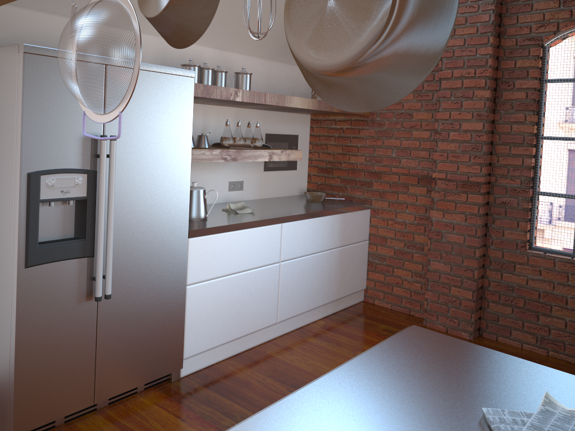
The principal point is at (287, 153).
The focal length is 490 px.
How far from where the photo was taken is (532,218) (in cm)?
353

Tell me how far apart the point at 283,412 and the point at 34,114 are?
1724mm

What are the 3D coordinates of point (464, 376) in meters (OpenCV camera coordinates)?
(0.41, 0.52, 1.15)

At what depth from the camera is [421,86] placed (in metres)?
4.01

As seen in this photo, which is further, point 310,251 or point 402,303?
point 402,303

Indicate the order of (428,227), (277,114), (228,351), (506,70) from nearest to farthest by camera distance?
(228,351) → (506,70) → (428,227) → (277,114)

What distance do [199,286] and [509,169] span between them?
2329mm

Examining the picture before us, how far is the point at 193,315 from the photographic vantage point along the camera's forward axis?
2.88 m

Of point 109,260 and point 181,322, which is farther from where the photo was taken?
point 181,322

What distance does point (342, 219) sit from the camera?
400 centimetres

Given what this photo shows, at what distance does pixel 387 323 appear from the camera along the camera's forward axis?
12.7 ft

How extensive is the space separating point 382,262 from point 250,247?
1.53 metres

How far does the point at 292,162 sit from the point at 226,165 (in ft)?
2.70

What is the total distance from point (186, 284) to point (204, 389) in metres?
0.58

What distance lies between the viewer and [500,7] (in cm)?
359

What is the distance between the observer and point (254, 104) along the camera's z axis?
3.44 m

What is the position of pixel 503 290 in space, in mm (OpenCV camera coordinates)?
(1572, 1002, 3597)

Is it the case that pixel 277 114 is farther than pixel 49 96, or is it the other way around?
pixel 277 114

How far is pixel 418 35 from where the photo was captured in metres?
0.56

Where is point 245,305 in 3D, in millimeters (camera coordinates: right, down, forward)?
(-275, 987, 3201)

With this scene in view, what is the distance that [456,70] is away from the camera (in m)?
3.68

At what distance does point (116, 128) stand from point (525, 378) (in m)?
1.99

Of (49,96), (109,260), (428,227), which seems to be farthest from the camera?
(428,227)
